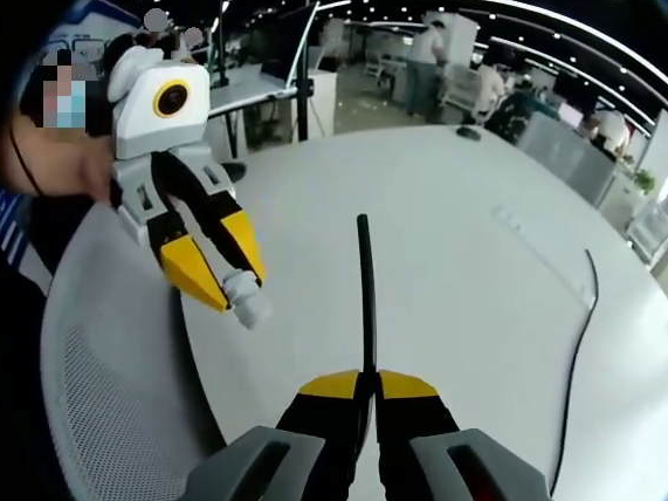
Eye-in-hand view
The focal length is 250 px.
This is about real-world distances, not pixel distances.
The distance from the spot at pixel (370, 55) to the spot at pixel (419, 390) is 537.4 cm.
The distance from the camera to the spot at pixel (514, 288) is 31.0 cm.
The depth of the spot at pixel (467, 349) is 25.2 cm.
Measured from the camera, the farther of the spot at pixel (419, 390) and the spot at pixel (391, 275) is the spot at pixel (391, 275).
